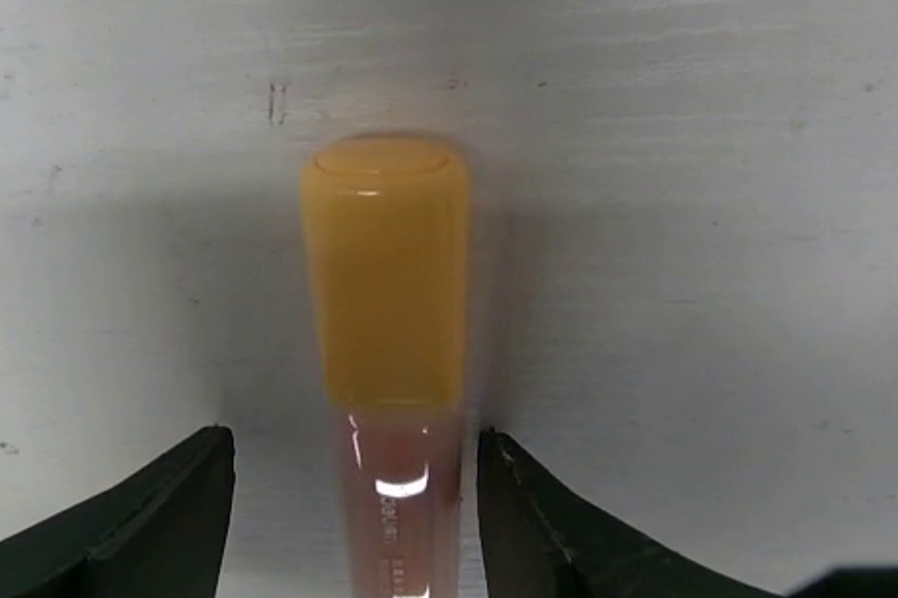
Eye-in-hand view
Straight-line range from the fingertips to the orange-pink highlighter located at (382, 197): 59 millimeters.
